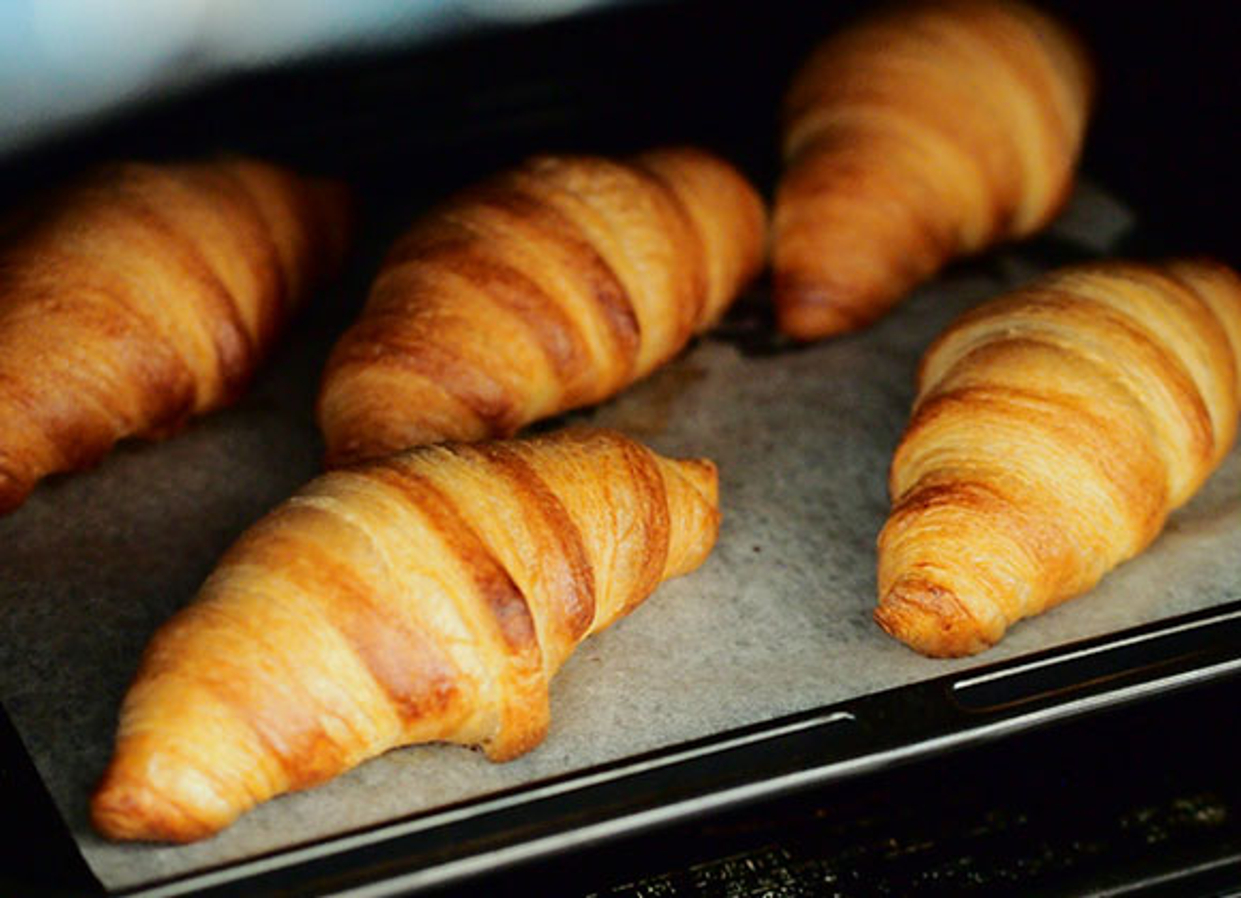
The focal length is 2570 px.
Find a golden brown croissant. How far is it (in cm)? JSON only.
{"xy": [396, 618], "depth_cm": 45.5}
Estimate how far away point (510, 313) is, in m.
0.541
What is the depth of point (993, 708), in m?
0.472
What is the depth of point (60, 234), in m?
0.534
